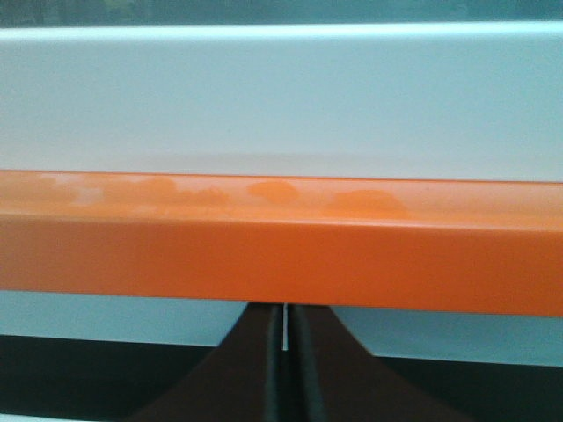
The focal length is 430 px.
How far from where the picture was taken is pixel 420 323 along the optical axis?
156mm

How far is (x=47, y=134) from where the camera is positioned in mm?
115

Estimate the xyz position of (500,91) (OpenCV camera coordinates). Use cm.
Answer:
(4.8, -2.3, 9.6)

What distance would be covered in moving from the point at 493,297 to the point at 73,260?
0.304 feet

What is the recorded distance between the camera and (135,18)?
12.5 cm

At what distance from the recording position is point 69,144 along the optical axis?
0.116 m

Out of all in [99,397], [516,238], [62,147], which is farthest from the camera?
[99,397]

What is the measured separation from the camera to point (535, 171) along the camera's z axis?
10.3cm

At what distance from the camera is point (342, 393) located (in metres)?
0.065

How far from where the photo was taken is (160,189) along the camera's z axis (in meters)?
0.107

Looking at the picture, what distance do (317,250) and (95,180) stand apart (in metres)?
0.062

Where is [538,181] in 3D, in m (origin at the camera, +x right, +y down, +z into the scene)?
(0.062, -0.004, 0.104)

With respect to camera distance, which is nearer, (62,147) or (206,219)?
(206,219)

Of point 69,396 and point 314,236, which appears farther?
point 69,396

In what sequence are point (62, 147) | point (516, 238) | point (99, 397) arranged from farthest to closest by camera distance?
point (99, 397), point (62, 147), point (516, 238)

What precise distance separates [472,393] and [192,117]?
14.3 cm

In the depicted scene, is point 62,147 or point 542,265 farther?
point 62,147

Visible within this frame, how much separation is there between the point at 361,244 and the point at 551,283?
3.9 cm

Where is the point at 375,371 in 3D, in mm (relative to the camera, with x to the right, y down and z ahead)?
(15, 29, 71)

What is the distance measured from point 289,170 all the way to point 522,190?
5.5 centimetres

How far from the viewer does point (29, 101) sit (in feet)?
0.366

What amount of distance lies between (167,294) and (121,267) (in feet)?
0.039

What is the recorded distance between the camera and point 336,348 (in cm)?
7.9
